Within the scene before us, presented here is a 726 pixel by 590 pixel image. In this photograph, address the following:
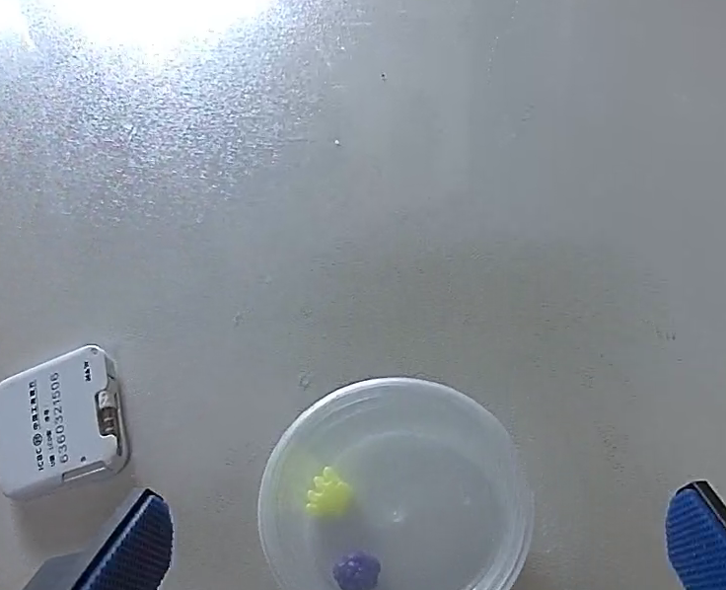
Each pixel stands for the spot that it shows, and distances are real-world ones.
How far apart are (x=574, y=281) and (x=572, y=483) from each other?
2.31 inches

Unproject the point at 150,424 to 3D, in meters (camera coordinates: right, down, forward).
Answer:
(-0.062, 0.037, 0.166)

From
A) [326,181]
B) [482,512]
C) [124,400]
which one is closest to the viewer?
[482,512]

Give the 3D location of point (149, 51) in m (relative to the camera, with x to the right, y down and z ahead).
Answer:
(-0.095, -0.107, 0.241)

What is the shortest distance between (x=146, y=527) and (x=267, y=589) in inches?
2.18

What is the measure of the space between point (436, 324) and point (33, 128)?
197 millimetres

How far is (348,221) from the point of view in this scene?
0.187 meters

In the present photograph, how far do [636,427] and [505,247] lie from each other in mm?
65

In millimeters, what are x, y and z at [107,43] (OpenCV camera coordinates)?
(-122, -118, 251)

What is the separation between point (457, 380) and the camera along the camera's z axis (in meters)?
0.160

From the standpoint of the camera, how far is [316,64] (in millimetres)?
221

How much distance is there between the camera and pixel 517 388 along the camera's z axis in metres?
0.157

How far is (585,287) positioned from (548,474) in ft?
0.182

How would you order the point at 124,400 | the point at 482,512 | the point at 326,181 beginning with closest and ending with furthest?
the point at 482,512, the point at 124,400, the point at 326,181

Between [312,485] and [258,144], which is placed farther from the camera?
[258,144]

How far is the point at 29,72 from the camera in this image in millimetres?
253

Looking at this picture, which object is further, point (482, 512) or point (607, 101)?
point (607, 101)

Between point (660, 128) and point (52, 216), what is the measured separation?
0.732ft

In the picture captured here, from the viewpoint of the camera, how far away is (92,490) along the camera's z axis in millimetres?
159

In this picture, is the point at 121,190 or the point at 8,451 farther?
the point at 121,190

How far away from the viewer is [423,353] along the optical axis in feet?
0.541

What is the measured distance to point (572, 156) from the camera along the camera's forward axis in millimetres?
188

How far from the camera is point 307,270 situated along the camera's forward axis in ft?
0.595
